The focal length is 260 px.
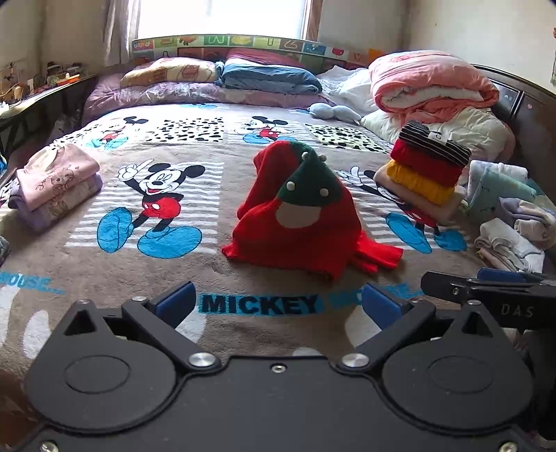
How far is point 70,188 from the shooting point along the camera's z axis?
0.425 metres

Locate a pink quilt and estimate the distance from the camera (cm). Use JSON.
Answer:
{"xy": [431, 87], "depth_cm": 82.3}

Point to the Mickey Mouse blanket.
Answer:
(174, 278)

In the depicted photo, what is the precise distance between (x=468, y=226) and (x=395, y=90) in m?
0.650

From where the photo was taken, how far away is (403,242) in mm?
484

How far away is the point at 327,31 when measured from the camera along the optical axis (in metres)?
1.463

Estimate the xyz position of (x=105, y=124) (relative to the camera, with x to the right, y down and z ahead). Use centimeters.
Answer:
(-77.5, -44.2, 89.8)

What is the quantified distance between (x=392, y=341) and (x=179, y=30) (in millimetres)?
2039

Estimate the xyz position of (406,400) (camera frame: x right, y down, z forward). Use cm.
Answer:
(2.8, 3.9, 4.2)

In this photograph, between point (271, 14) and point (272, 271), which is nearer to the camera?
point (272, 271)

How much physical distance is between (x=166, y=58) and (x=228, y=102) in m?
0.620

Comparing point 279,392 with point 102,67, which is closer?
point 279,392

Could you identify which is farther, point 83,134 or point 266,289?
point 83,134

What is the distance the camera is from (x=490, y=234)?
1.461ft

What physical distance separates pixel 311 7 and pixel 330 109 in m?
0.987

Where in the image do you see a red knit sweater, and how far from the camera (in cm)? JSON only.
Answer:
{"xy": [299, 236], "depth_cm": 38.9}

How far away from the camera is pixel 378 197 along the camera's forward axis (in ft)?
2.019

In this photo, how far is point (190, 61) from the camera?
49.66 inches

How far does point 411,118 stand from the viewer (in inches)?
35.39

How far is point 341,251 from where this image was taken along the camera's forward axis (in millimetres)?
404
